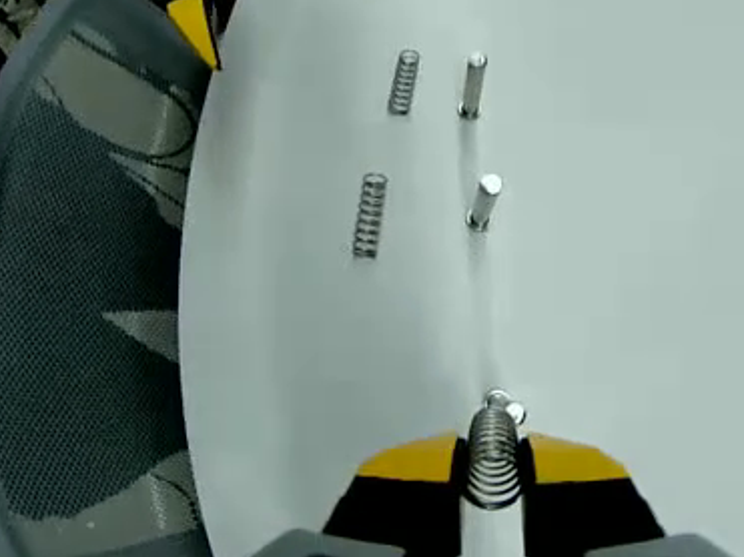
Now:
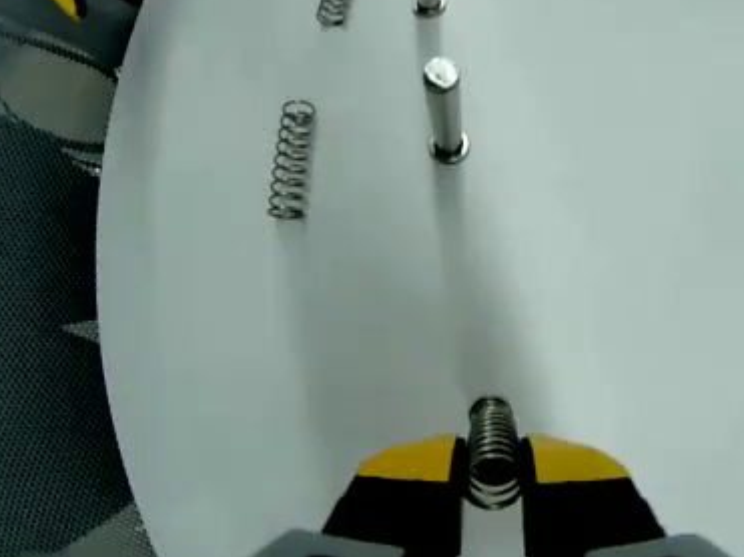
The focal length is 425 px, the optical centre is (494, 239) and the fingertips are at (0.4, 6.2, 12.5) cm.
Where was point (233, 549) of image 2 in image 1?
[274, 512]
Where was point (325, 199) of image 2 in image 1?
[390, 248]
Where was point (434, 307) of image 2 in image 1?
[462, 340]
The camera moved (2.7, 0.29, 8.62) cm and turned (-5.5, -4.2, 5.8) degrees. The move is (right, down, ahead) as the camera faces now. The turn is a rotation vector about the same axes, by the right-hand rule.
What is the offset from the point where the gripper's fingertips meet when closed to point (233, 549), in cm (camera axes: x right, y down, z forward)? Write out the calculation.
Same point in image 1: (274, 512)
Lens distortion: too large to triangulate
Depth ≈ 13.3 cm
Right of the camera ≈ -12.6 cm
Down from the camera ≈ 14.9 cm
From the fingertips = (right, down, depth) - fingertips = (-12.6, 14.9, 13.3) - (0.4, 6.2, 12.5) = (-13.0, 8.7, 0.8) cm
Would the fingertips close on that exact spot? no
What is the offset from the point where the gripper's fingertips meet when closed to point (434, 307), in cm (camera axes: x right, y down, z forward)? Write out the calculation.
Same point in image 1: (462, 340)
Lens distortion: small
Without the rotation = (462, 340) rotated by (5.5, 4.2, -5.8) degrees = (502, 299)
Parallax in x = 502 - 434 = 68 px
Pixels from centre = 502 - 494 = 8 px
Depth = (focal length * move right - pixels from centre * move ahead) / parallax = (425 * 2.7 - 8 * 8.62) / 68 = (1147.5 - 68.96) / 68 = 1078.54 / 68 = 15.9 cm
Right of the camera = (x - centre x) * depth / focal length = (434 - 494) * 15.9 / 425 = -2.2 cm
Down from the camera = (y - centre y) * depth / focal length = (307 - 239) * 15.9 / 425 = 2.5 cm
From the fingertips = (right, down, depth) - fingertips = (-2.2, 2.5, 15.9) - (0.4, 6.2, 12.5) = (-2.6, -3.7, 3.4) cm
Would the fingertips close on that exact spot? no
